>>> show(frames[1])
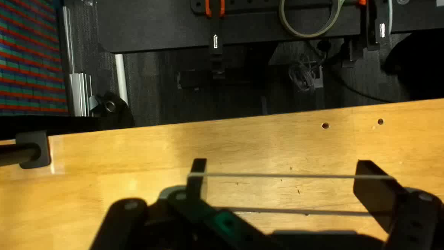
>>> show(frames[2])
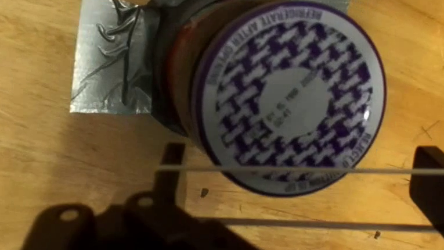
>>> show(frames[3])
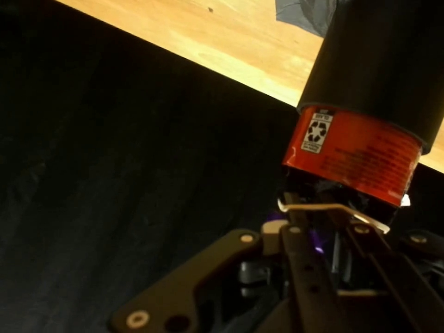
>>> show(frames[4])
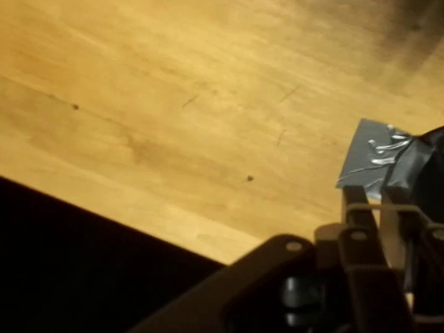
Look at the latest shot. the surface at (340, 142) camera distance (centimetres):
28
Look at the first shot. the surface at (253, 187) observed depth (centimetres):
41
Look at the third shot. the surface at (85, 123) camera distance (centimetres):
68
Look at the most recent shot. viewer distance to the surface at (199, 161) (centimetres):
35
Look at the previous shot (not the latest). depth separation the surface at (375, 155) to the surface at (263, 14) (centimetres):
10
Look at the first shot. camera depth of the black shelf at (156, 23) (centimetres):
45
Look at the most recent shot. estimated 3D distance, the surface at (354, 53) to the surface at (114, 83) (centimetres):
16
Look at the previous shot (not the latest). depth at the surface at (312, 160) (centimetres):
16
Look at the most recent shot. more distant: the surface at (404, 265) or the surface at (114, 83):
surface at (114, 83)
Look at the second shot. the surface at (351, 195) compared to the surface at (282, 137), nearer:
surface at (282, 137)
